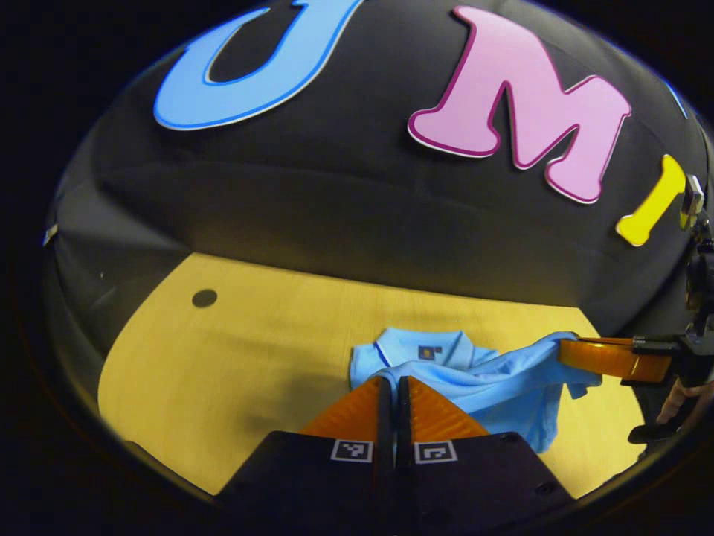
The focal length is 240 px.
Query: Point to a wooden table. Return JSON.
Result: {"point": [234, 357]}
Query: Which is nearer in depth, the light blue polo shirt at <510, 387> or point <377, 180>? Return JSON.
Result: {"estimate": "light blue polo shirt at <510, 387>"}
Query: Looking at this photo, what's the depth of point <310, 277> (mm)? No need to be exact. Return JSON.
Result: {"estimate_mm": 473}
